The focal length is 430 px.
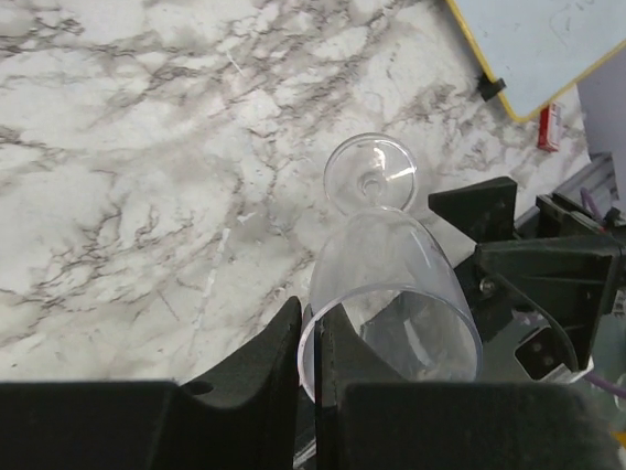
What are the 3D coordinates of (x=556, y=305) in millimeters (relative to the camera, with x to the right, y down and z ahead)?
(164, 47, 281)

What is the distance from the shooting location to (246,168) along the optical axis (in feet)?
1.280

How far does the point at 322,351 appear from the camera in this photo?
0.311 feet

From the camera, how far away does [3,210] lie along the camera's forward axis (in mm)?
298

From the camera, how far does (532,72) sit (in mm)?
534

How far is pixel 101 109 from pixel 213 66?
9.7cm

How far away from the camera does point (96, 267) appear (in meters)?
0.329

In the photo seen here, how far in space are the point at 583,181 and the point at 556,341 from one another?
1.728 feet

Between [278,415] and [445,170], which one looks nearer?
[278,415]

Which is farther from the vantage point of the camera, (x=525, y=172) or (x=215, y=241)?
(x=525, y=172)

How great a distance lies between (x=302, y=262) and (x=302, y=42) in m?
0.209

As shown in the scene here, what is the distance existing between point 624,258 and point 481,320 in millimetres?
332

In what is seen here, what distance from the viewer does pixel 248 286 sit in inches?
15.54

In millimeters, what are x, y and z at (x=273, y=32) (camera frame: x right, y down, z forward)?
(-35, -183, 400)

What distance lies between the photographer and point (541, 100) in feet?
1.815

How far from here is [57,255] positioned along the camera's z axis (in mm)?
315

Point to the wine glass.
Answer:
(390, 270)

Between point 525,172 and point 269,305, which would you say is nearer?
point 269,305
